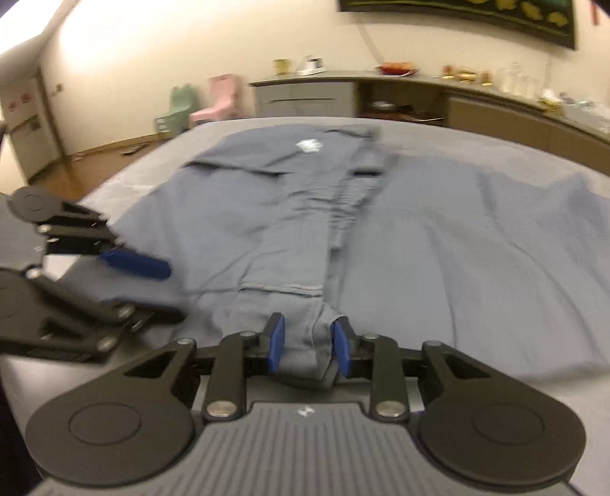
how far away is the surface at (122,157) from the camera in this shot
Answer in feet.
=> approx. 8.6 ft
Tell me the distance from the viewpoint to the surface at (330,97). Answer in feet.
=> approx. 4.8 ft
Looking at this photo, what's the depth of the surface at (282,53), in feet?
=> approx. 5.5 ft
